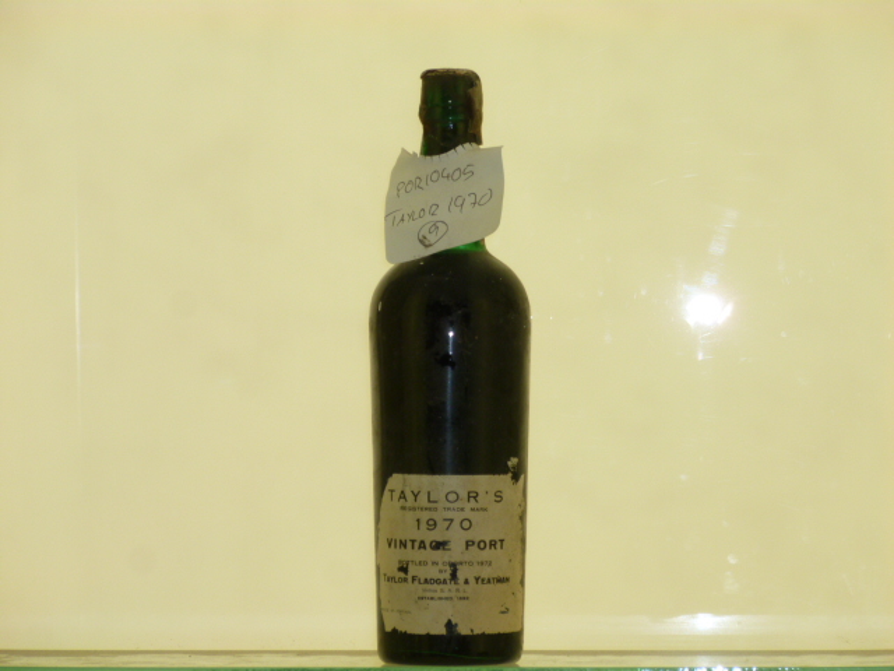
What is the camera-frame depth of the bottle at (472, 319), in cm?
221.5
